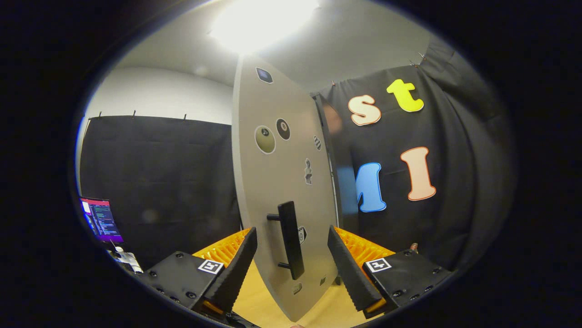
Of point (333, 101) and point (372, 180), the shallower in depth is point (372, 180).
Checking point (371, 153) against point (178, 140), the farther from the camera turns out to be point (178, 140).
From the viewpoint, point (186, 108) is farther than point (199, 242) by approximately 0.189 m.
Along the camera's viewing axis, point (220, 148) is 1.178 m out.
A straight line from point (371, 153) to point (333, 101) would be 0.437 m long.
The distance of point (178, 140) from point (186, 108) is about 0.471 m.
